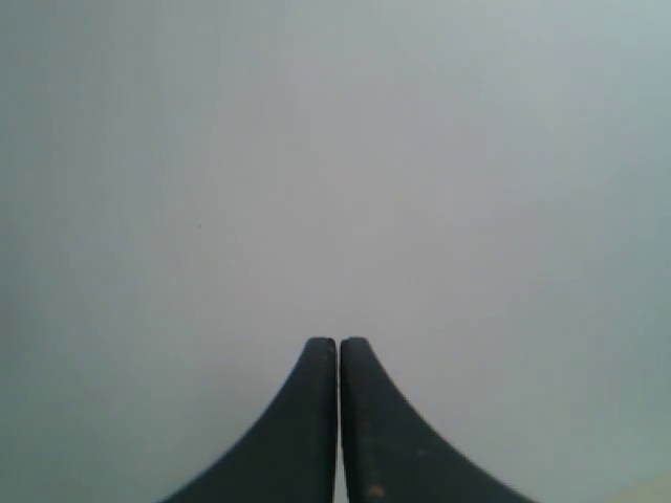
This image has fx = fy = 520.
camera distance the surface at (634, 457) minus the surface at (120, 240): 5.6 inches.
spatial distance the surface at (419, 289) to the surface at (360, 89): 8.1 inches.
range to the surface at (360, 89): 18.7 inches.
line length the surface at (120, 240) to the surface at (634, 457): 24.3 inches.
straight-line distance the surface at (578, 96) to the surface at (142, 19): 16.0 inches.
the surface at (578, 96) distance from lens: 19.9 inches.
